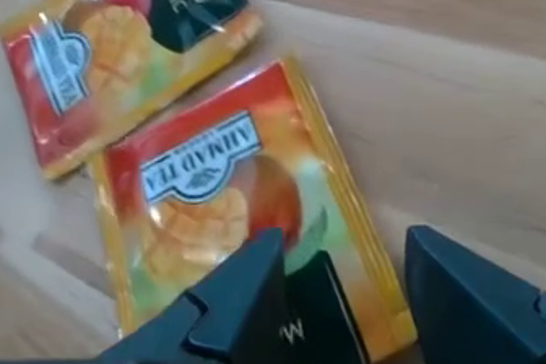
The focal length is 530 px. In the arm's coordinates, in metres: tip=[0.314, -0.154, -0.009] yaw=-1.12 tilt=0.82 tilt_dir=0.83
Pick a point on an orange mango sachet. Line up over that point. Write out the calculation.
Orange mango sachet: pixel (238, 215)
Where the gripper would land: (356, 251)
Gap right in the picture ≈ -0.027 m
Gap up in the picture ≈ 0.010 m
Picture right, in the arm's axes = (cos(yaw), sin(yaw)) = (cos(-1.12), sin(-1.12)) = (0.436, -0.900)
Picture up, in the arm's axes = (-sin(yaw), cos(yaw)) = (0.900, 0.436)
Move = gap right × picture right + gap up × picture up = -0.027 × (0.436, -0.900) + 0.010 × (0.900, 0.436) = (-0.003, 0.029) m
New position = tip + move = (0.314, -0.154) + (-0.003, 0.029) = (0.311, -0.125) m
Length of the move = √((-0.003)² + 0.029²) = 0.029 m
Lined up before the move (within 0.02 m)? 0.029 ≥ 0.02, so no
